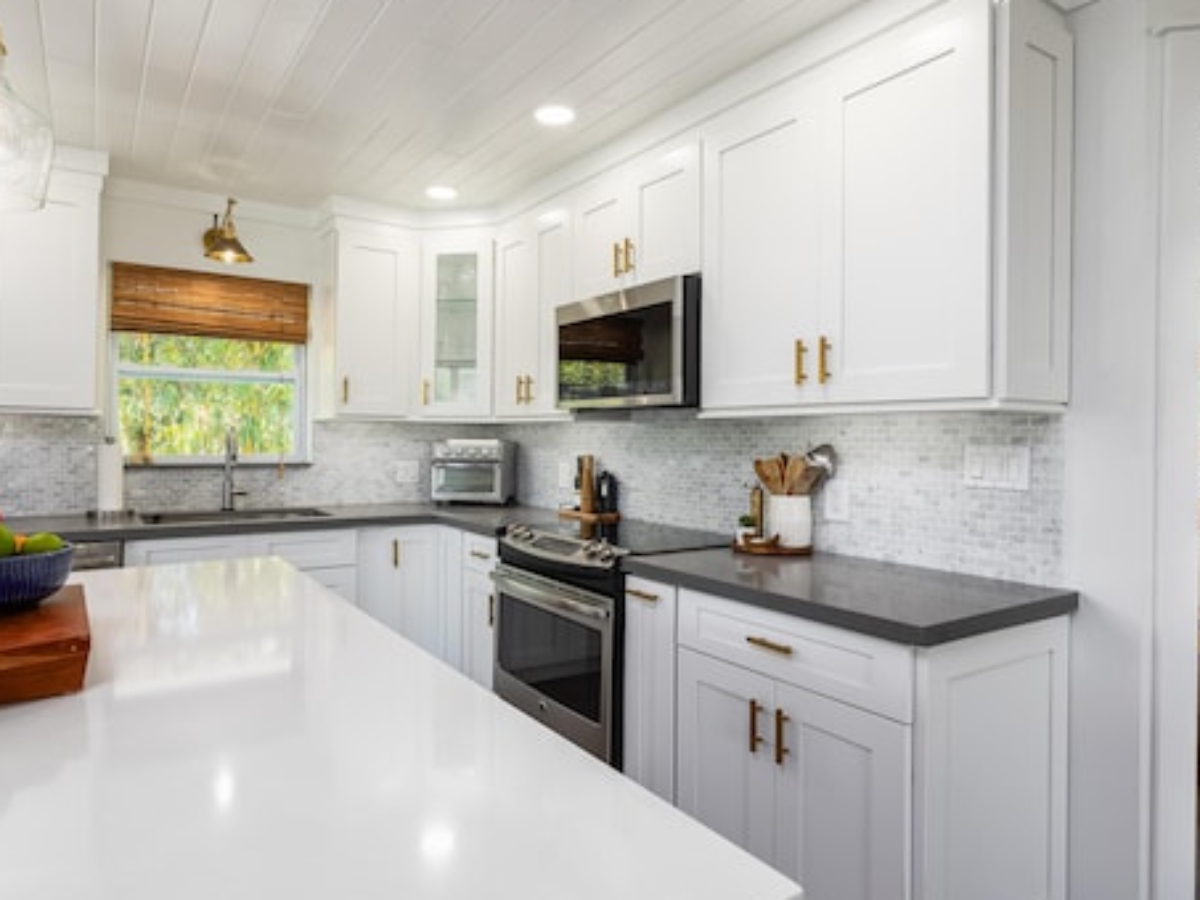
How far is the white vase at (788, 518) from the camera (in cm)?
243.9
